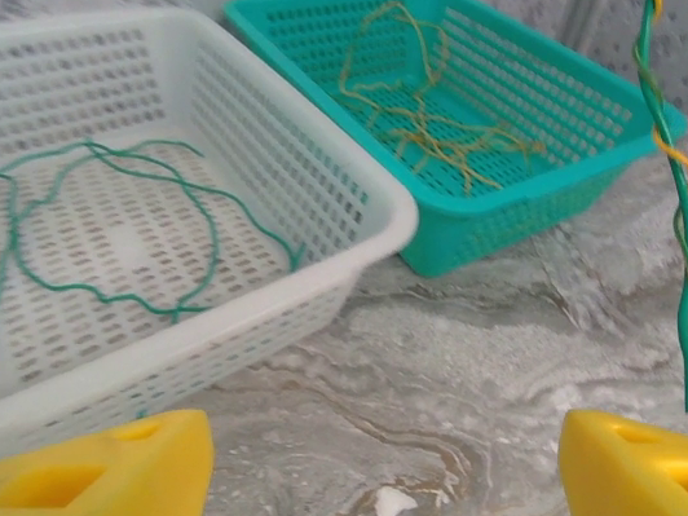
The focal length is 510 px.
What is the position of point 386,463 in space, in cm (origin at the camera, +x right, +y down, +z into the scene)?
(2.4, 11.5, 28.4)

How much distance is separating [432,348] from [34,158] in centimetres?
36.6

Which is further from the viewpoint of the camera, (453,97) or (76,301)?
(453,97)

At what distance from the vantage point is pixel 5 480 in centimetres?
7.0

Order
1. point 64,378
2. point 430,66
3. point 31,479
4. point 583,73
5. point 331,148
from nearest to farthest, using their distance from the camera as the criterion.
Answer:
1. point 31,479
2. point 64,378
3. point 331,148
4. point 583,73
5. point 430,66

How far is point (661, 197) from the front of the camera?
477 millimetres

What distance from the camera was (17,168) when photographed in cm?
43.4

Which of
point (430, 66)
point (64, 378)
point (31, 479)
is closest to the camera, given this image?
point (31, 479)

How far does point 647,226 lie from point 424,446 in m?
0.308

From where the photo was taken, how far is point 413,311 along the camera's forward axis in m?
0.361

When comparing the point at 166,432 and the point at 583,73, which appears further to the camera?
the point at 583,73

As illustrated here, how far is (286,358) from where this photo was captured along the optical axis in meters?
0.328

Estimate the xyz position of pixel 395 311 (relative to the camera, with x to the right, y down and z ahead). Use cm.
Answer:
(3.7, 3.8, 36.0)

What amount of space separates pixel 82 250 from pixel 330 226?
18.3cm

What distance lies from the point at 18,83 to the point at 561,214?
1.479 feet

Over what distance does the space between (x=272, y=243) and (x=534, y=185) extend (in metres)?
0.195

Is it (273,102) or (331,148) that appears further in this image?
(273,102)

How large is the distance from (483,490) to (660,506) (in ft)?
0.784

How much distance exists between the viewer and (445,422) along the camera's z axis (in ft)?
0.992

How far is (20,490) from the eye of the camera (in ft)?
0.230

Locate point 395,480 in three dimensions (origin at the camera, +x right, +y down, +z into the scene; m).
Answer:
(0.028, 0.122, 0.278)

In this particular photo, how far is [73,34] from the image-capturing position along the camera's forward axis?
42.0cm

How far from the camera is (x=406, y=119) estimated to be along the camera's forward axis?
536 millimetres
